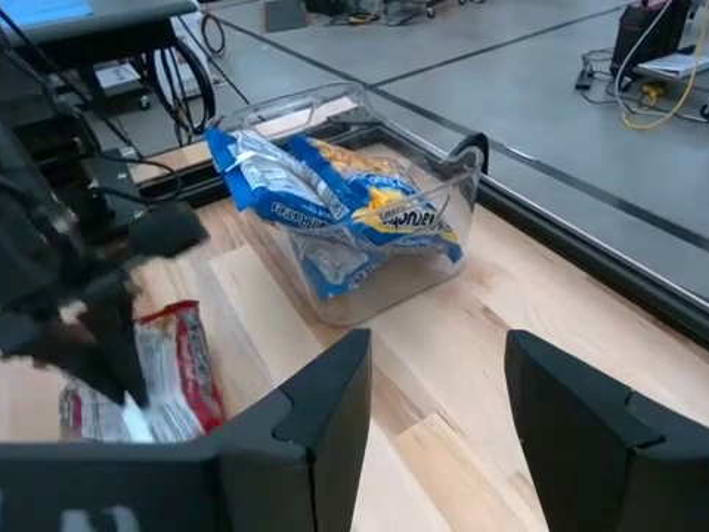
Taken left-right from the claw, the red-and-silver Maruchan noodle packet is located 0.142m left.
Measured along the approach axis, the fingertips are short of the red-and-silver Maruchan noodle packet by 0.154m.
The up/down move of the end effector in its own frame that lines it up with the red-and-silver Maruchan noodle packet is 0.133m down.
